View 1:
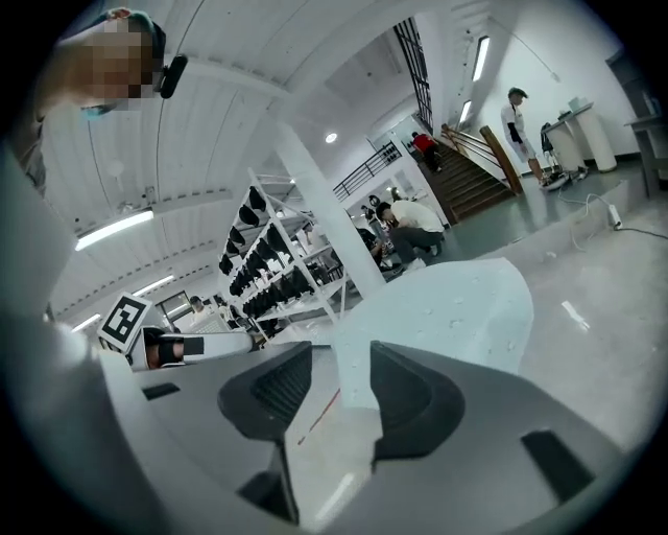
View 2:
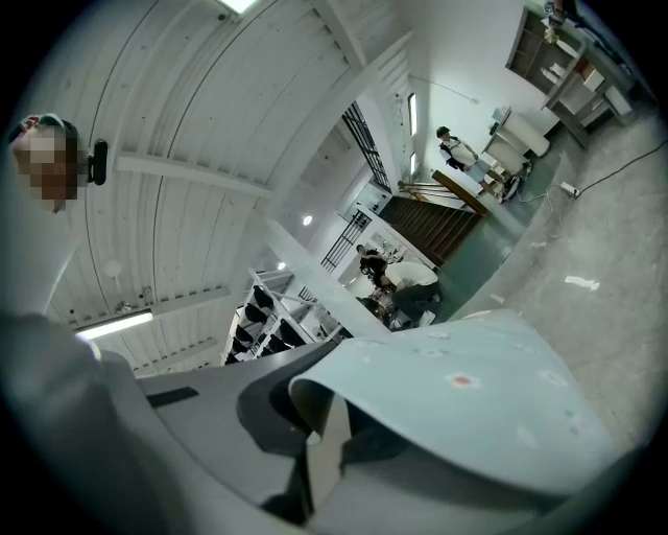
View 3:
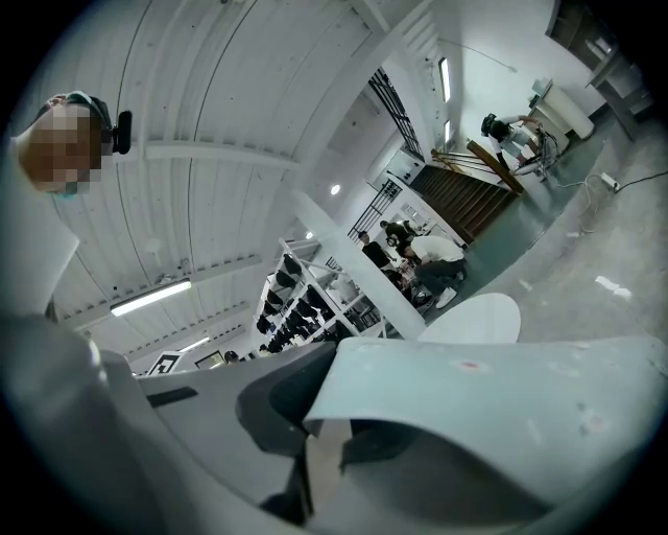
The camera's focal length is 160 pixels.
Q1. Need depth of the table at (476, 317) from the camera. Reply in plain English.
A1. I'd estimate 0.47 meters.

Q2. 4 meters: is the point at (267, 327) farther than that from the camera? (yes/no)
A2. no

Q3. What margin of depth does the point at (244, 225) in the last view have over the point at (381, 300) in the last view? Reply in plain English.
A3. It's 0.59 meters deeper.

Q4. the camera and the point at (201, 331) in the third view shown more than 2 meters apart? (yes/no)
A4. yes

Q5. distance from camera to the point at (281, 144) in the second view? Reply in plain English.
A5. It's 1.58 meters away.

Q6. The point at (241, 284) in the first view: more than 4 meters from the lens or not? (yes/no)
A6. no

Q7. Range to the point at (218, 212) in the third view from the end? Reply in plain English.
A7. Close to 2.73 meters.

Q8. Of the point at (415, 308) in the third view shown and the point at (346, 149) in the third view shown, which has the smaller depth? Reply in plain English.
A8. The point at (415, 308) in the third view shown is the nearer one.

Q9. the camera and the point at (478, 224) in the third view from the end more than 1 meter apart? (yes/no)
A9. yes

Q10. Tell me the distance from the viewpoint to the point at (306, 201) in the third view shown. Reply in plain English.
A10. Roughly 1.98 meters from the viewpoint.

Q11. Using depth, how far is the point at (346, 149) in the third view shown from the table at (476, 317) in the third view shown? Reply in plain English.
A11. Around 7.71 meters, point to point.

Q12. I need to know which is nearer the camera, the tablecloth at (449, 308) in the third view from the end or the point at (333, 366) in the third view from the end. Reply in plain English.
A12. The tablecloth at (449, 308) in the third view from the end is nearer the lens.

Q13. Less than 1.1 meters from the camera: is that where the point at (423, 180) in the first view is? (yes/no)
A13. no

